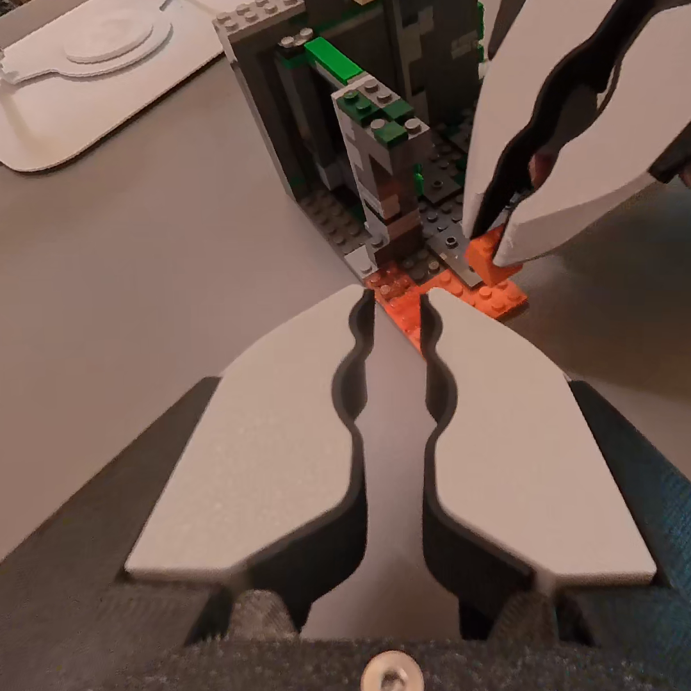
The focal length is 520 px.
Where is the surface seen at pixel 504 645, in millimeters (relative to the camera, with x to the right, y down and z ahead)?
(16, 30, 52)

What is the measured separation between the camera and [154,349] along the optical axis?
0.757 ft

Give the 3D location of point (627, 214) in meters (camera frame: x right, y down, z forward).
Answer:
(0.123, -0.058, 0.211)

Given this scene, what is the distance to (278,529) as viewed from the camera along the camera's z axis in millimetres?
70

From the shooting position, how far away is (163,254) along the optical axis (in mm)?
260

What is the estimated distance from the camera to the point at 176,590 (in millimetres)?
64

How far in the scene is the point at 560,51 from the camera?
0.464 ft

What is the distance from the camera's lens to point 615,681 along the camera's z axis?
0.048 m

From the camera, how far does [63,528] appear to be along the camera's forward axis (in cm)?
7.2

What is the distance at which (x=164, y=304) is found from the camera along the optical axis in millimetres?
243

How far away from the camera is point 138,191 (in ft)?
0.955

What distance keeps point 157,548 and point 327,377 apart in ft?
0.128

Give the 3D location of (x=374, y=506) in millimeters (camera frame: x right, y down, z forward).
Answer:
(11, 53, 174)
